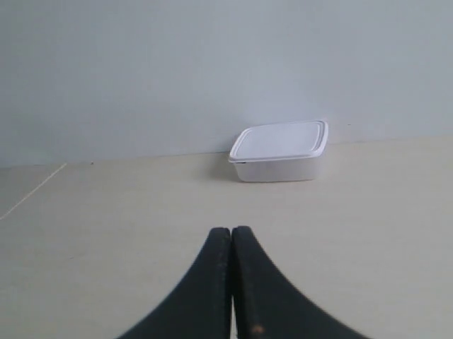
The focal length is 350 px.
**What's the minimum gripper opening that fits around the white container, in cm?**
18.4 centimetres

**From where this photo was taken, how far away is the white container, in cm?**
65.3 centimetres

